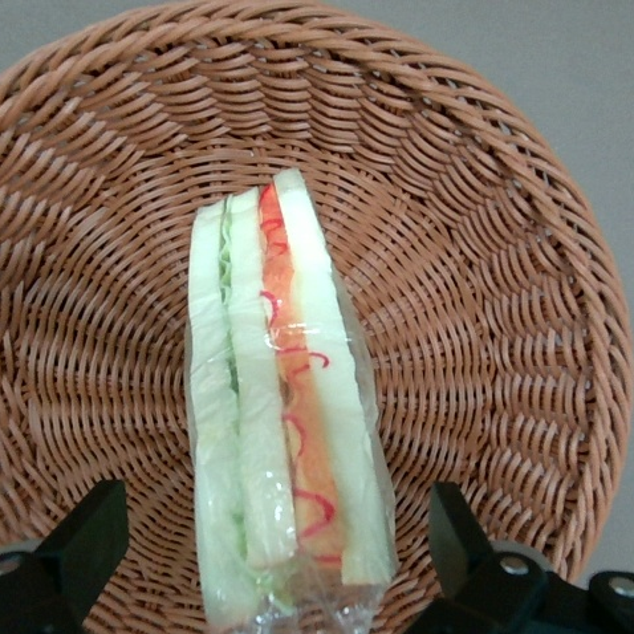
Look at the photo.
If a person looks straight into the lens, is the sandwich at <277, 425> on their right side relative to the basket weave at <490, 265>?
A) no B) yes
B
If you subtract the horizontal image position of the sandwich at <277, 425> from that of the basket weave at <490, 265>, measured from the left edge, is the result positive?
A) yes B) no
A
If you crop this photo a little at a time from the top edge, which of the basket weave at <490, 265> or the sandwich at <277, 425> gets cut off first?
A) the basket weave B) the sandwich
A
